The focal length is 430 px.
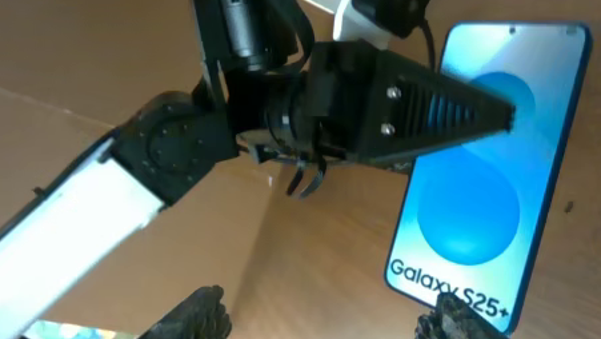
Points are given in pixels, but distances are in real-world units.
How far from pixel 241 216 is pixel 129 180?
0.697 meters

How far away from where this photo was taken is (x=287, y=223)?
2.876 feet

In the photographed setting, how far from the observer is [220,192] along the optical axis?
3.163 feet

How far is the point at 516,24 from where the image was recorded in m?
0.215

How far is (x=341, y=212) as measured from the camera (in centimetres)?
69.1

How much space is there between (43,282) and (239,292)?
28.51 inches

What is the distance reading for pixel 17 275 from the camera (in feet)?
1.002

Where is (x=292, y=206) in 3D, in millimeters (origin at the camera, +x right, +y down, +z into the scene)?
(-14, 73, 875)

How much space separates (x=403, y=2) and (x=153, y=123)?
18.0 centimetres

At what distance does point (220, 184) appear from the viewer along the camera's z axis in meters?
0.961

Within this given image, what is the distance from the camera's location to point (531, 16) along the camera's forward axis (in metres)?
0.445

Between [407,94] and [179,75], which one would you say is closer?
[407,94]

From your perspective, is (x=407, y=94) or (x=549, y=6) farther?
(x=549, y=6)

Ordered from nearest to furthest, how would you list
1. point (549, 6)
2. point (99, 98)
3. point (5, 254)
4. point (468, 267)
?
point (468, 267) < point (5, 254) < point (549, 6) < point (99, 98)

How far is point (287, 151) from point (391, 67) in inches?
4.34

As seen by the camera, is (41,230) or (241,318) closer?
(41,230)

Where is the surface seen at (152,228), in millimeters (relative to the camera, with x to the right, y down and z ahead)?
(-306, 123, 929)

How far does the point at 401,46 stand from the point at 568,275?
1.462 ft

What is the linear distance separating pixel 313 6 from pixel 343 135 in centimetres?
81.8

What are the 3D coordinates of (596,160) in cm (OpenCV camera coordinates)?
(24.1, -0.7, 33.5)

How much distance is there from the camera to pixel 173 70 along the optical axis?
0.886m

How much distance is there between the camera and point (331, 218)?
0.713m

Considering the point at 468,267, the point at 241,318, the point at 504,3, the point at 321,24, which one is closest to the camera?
the point at 468,267
